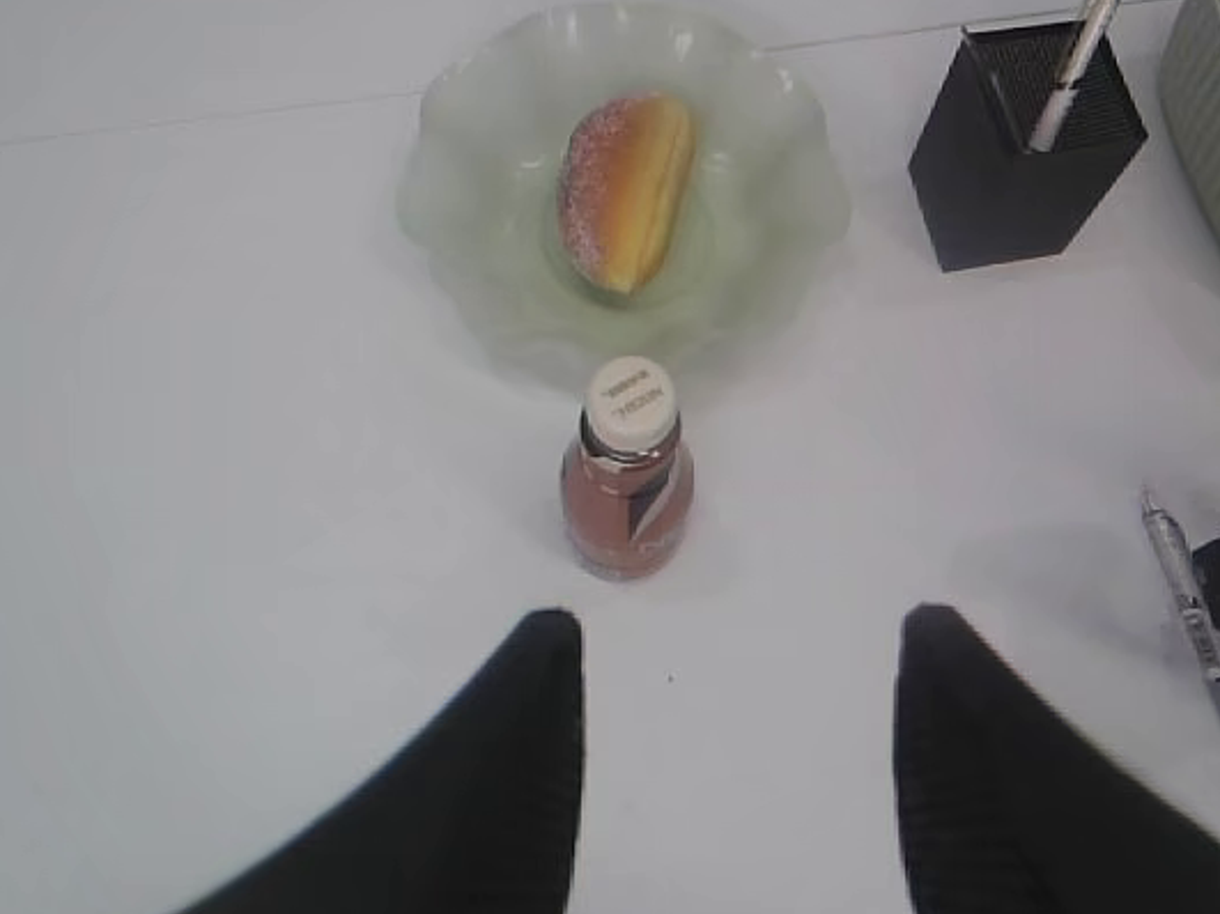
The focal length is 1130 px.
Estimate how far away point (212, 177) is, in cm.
59.7
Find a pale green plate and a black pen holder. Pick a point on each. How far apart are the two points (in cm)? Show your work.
Pale green plate: at (768, 205), depth ≈ 59.8 cm
Black pen holder: at (998, 200), depth ≈ 54.8 cm
Offset in the image plane ≈ 10.9 cm
Depth offset = 59.8 − 54.8 = 5.0 cm
Straight-line distance = √(offset in the image plane² + depth offset²) = √(10.9² + 5.0²) = 12.0 cm
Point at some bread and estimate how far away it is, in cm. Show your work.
Pixel: (630, 155)
Edges: (593, 283), (647, 95)
Span in the image = √((647 − 593)² + (283 − 95)²) = 196 px
Actual span ≈ 10.3 cm
Distance from the camera = focal length × actual span / span in the image = 1130 × 10.3 / 196 = 59.4 cm
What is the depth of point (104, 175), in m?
0.592
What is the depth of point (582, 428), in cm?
41.0
